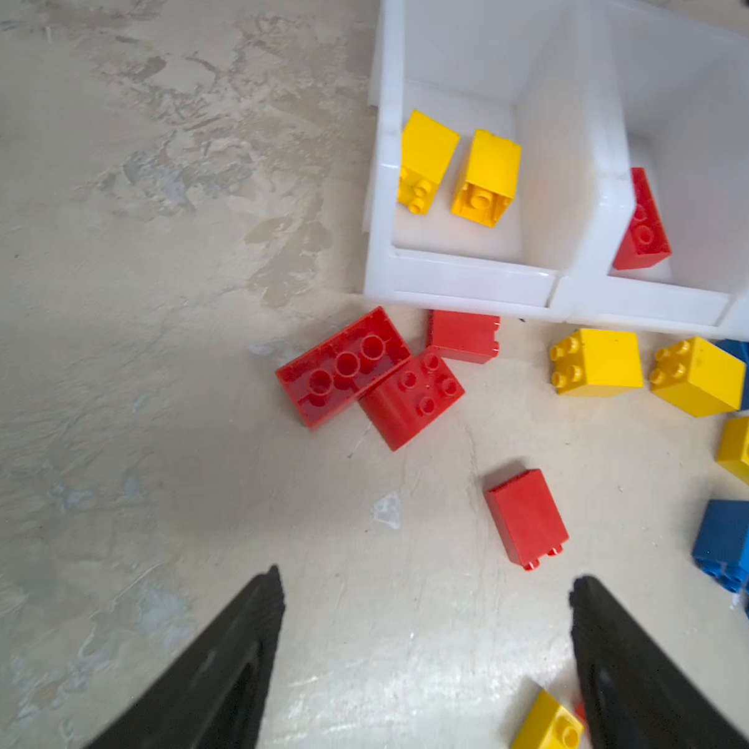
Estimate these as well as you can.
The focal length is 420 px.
gap between jaw tips and the yellow brick at column 696, row 378? Give it in cm. Roughly is fine. Leave out the unit. -> 23
